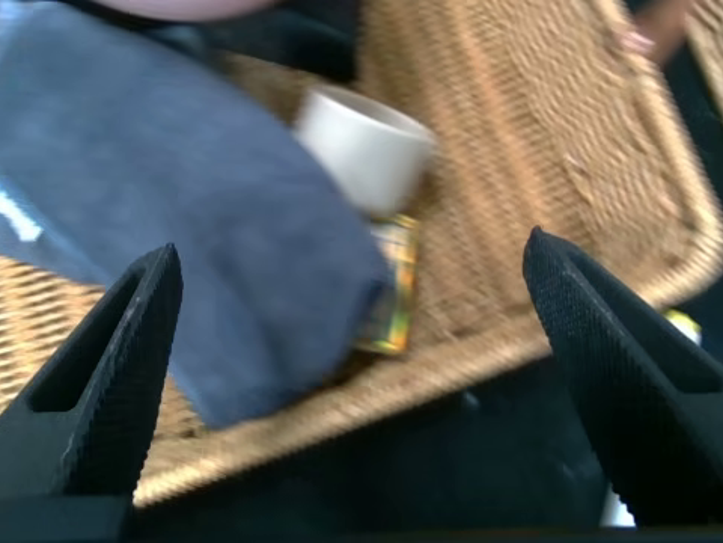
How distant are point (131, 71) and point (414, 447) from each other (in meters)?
0.205

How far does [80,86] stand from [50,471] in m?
0.169

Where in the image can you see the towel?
[187,258]

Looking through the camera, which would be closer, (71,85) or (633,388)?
(633,388)

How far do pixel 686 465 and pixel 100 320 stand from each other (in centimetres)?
10.0

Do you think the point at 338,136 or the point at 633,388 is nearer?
the point at 633,388

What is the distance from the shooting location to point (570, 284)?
110mm

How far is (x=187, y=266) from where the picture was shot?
0.603 ft

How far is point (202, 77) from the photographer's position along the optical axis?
0.593ft

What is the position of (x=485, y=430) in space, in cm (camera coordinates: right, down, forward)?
(5.9, 7.7, 24.3)

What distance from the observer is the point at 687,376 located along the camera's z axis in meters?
0.086

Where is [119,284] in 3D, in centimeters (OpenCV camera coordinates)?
(-5.1, 0.3, 9.8)

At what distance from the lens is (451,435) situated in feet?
0.787

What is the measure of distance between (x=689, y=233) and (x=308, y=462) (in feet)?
0.611

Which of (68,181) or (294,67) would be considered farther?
(294,67)

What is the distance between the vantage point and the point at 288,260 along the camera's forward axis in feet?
0.542

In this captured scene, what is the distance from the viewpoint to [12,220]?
0.629 ft

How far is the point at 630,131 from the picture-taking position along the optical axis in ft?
0.710
